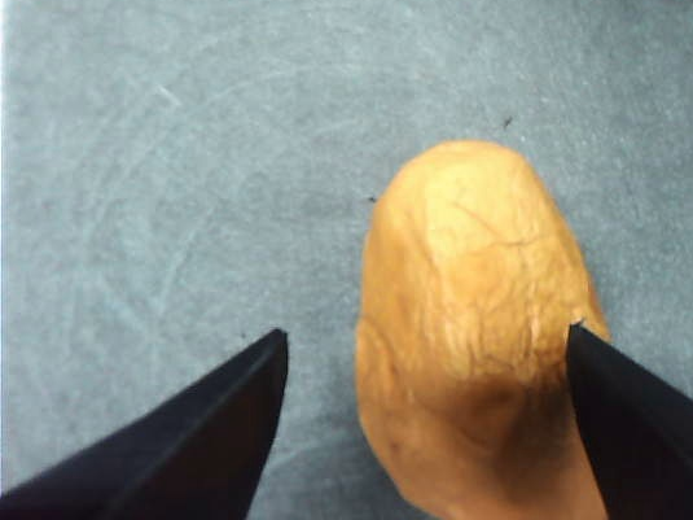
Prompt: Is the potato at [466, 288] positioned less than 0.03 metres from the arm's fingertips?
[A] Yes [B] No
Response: A

